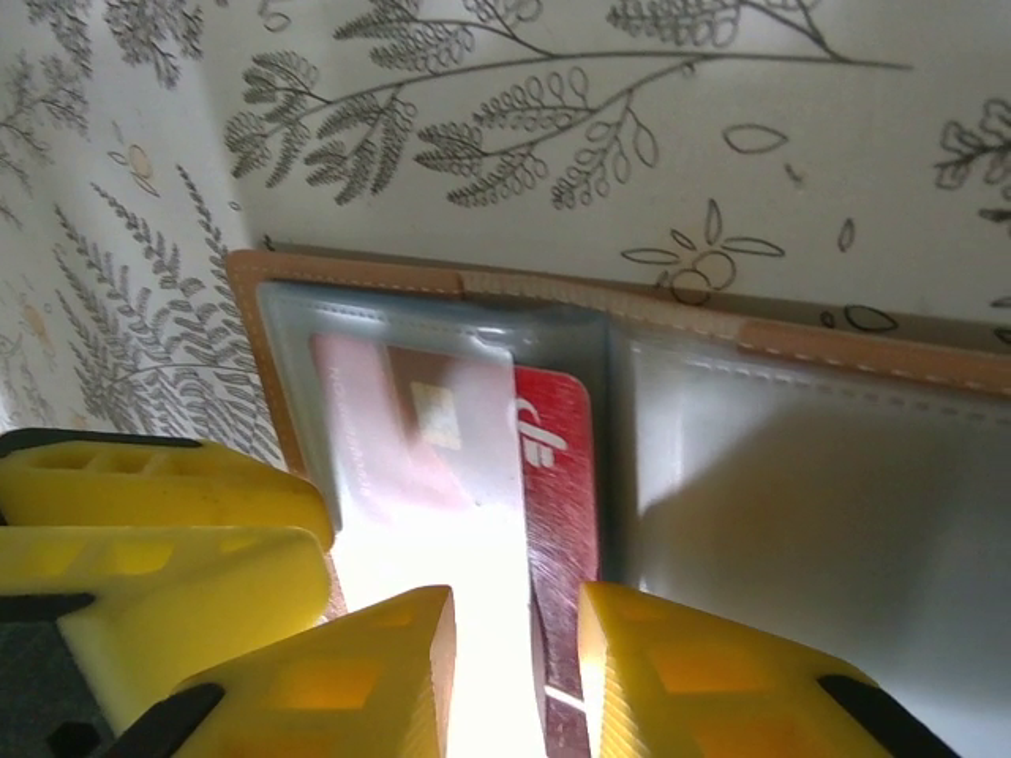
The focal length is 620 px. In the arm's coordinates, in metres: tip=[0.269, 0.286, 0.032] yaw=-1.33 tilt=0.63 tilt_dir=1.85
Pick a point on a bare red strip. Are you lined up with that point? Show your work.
Bare red strip: at (561, 458)
Where the gripper would land if it went straight down: (546, 580)
Error right in the image ≈ 0.003 m
Error up in the image ≈ 0.025 m
Image right, in the arm's axes = (cos(yaw), sin(yaw)) = (cos(-1.33), sin(-1.33)) = (0.238, -0.971)
Image up, in the arm's axes = (-sin(yaw), cos(yaw)) = (0.971, 0.238)
Move = error right · image right + error up · image up = 0.003 · (0.238, -0.971) + 0.025 · (0.971, 0.238) = (0.025, 0.003) m
Goal = tip + move = (0.269, 0.286) + (0.025, 0.003) = (0.294, 0.289) m
Distance to move = √(0.025² + 0.003²) = 0.025 m
Lined up (within 0.02 m)? 0.025 ≥ 0.02, so no
